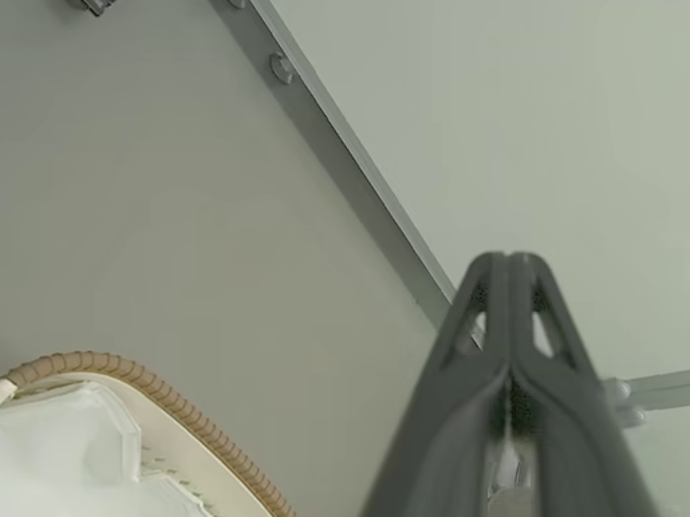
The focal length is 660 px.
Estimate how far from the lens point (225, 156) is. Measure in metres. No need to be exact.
0.72 meters
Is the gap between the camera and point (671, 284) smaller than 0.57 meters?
Nope
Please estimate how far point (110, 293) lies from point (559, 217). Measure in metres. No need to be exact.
0.46 meters
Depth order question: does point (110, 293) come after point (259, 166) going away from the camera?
Nope
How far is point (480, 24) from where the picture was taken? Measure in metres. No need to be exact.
0.62 meters
